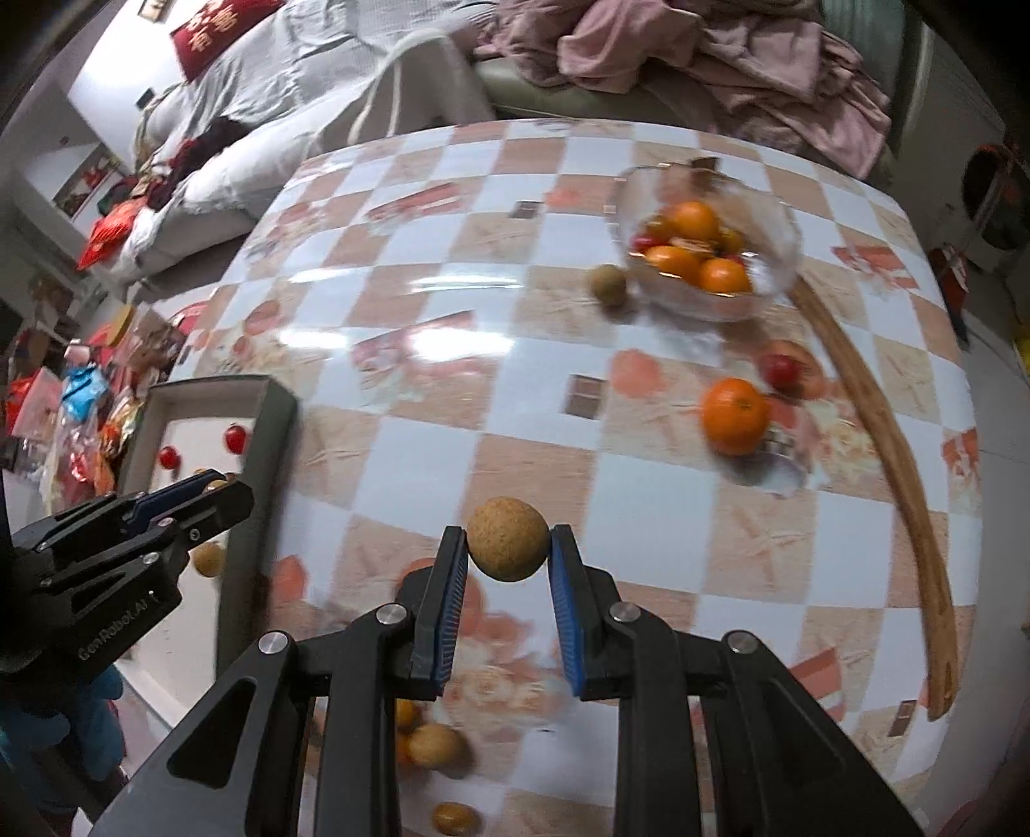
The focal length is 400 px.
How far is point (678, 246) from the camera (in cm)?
21.1
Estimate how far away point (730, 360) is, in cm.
20.4
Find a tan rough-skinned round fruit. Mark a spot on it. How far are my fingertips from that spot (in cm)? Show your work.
Where the fingertips would meet: pixel (508, 549), depth: about 12.9 cm
Tan rough-skinned round fruit: pixel (507, 539), depth: about 10.7 cm
Forward = object depth - fingertip depth = 10.7 - 12.9 = -2.2 cm
Right of the fingertips: about 0.0 cm
Down from the fingertips: about -0.9 cm
Distance = sqrt(forward^2 + right^2 + down^2) = sqrt((-2.2)^2 + 0.0^2 + (-0.9)^2) = 2.4 cm
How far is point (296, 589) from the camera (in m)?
0.211
